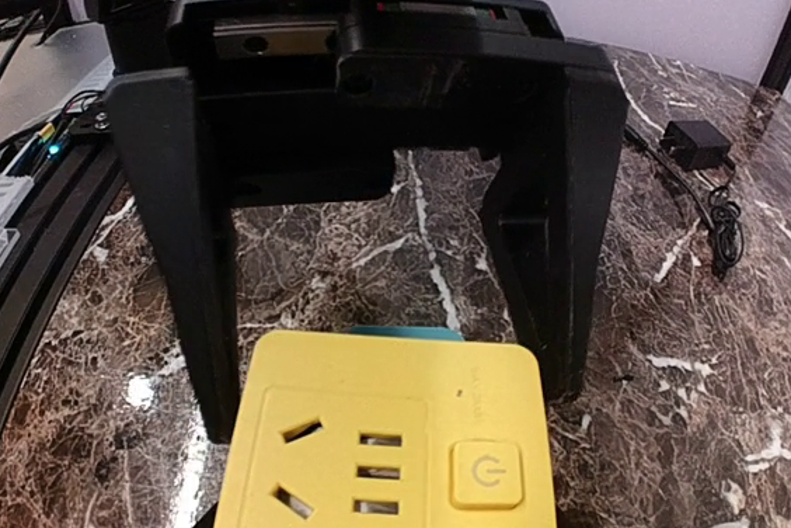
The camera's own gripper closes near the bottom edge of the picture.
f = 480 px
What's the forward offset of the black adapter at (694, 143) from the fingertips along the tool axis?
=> ~248 mm
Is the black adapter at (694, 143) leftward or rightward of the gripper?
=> right
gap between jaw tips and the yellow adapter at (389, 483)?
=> ~22 mm
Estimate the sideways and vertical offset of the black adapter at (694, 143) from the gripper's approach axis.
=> 231 mm right, then 53 mm up
